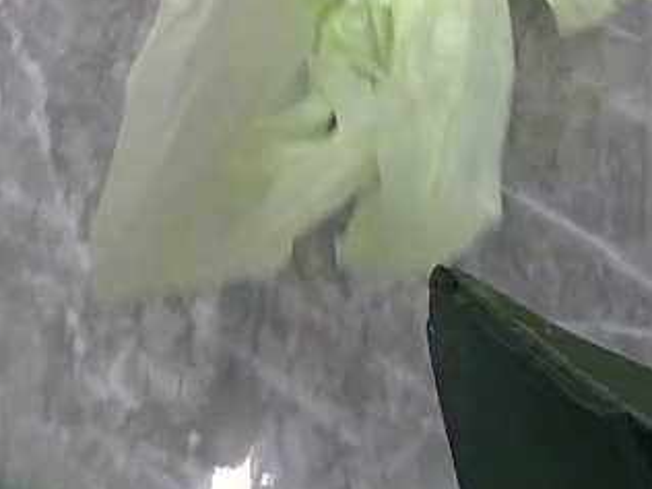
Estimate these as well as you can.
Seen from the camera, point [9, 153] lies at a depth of 32 centimetres.
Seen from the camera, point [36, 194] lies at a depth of 32 centimetres.
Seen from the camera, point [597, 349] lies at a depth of 11 centimetres.
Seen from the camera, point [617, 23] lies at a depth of 32 centimetres.
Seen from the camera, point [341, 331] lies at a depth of 30 centimetres.
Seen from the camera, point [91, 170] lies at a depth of 32 centimetres.
